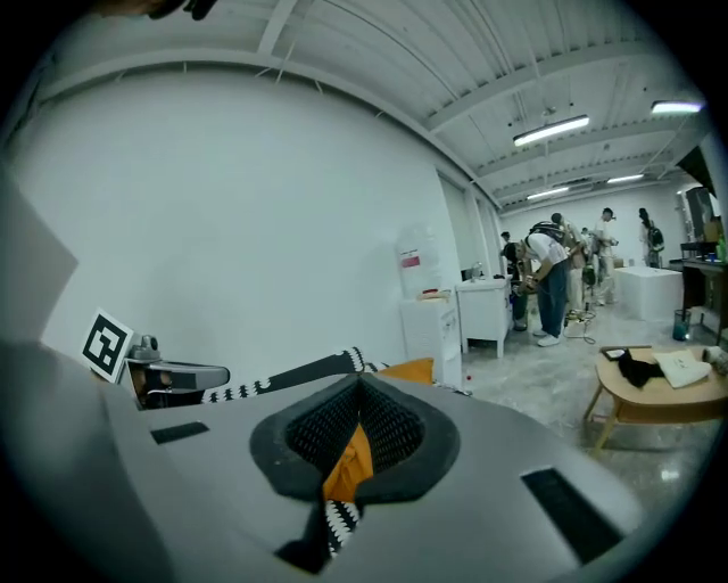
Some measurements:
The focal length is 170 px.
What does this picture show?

It shows a fisheye view from a gripper near orange and black-and-white patterned material, in a large white room with people in the background.

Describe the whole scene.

A gripper with dark, textured jaws is in the foreground, with orange material and black-and-white patterned material seen between and behind the jaws. Beyond it is a white-walled room with ceiling lights, a water dispenser by the wall and a wooden table on the right with dark and white cloth-like items on it. Several people are standing in the background, one of them bending forward.

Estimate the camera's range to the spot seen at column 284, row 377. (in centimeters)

67.9 centimeters.

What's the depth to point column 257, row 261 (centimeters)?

Maybe 69.8 centimeters.

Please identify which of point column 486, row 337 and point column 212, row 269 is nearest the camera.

point column 212, row 269

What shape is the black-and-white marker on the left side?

Square

